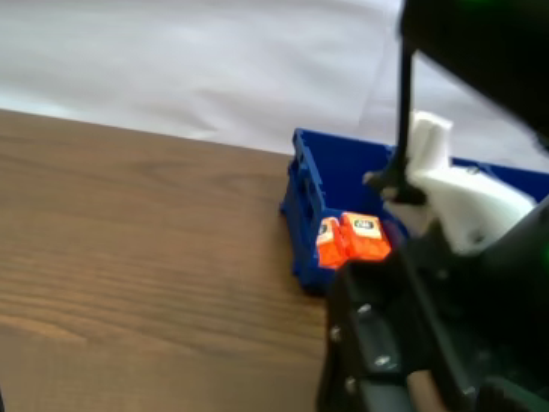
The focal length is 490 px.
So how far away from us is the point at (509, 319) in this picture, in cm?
about 16.4cm
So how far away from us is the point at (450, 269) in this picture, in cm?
about 19.1cm
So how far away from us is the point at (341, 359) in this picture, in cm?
about 19.5cm
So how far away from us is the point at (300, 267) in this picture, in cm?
about 40.4cm
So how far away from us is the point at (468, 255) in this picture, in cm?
about 19.1cm
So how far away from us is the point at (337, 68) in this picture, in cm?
about 56.6cm
